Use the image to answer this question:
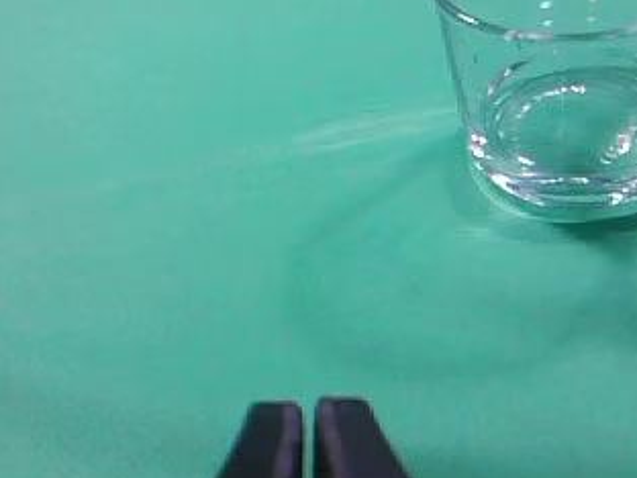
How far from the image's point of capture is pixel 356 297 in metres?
0.321

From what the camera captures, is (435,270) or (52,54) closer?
(435,270)

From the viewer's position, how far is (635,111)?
0.307 m

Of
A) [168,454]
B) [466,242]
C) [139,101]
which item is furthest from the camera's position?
[139,101]

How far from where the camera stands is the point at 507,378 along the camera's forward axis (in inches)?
11.33

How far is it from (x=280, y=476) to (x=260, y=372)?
209mm

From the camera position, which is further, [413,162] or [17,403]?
[413,162]

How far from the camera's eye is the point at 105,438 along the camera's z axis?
0.295m

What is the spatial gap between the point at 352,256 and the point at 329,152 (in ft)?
0.192

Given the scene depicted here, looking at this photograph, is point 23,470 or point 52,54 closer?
point 23,470

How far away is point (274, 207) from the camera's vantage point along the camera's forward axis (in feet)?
1.181

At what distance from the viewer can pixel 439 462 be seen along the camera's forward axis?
0.270 m

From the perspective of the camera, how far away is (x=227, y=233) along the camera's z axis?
1.158 feet

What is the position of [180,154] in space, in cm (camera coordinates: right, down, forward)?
(-5.4, -3.3, 39.3)

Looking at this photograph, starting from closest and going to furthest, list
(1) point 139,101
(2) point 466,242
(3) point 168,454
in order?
(3) point 168,454 < (2) point 466,242 < (1) point 139,101

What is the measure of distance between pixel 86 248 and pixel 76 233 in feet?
0.034

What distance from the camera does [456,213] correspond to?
342 mm

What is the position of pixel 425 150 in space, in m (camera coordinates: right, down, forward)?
(0.039, -0.033, 0.369)

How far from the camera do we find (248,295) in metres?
0.329

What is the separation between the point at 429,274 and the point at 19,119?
8.13 inches

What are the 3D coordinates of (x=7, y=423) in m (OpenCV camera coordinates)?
(-0.095, 0.056, 0.305)

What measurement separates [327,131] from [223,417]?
136 mm

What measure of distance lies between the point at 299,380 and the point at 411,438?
0.131 ft
